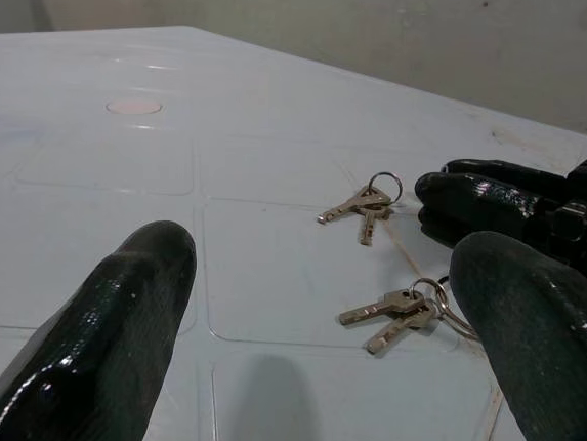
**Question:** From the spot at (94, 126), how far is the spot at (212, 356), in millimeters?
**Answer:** 252 mm

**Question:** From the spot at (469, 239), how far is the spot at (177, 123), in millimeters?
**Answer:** 303 mm

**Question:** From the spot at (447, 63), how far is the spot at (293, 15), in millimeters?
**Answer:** 343 mm

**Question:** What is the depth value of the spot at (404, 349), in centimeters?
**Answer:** 17.2 cm

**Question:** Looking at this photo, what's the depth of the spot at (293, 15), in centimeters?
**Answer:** 90.0 cm

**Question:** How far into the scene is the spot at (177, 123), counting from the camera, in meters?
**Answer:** 0.353 m

